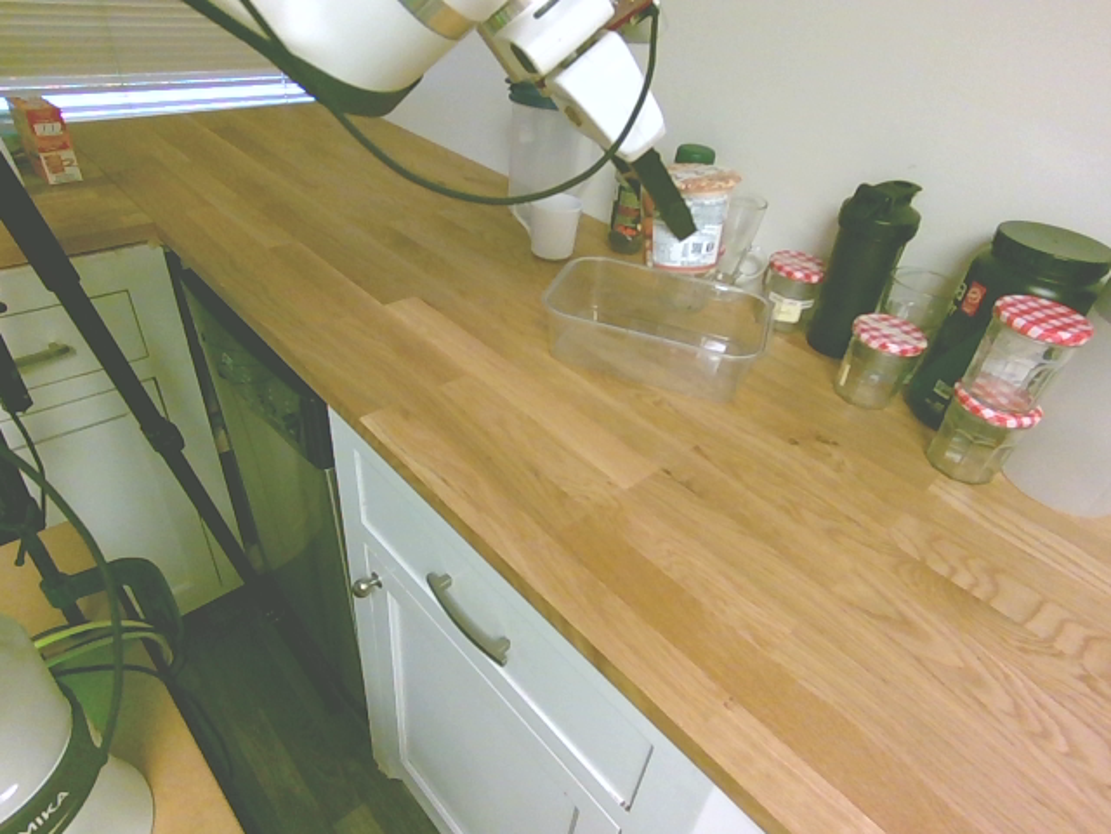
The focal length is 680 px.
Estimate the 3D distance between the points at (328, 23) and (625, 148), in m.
0.196
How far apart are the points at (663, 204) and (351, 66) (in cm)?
25.0
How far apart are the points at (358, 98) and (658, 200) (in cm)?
23.4
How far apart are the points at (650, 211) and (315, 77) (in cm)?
30.4
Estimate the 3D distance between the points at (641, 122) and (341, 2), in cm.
19.5
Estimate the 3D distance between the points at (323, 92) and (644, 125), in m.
0.207
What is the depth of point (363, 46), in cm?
40.7
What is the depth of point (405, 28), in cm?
40.0
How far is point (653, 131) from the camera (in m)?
0.458
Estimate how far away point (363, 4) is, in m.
0.390
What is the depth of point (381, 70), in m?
0.423
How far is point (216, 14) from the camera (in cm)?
37.5
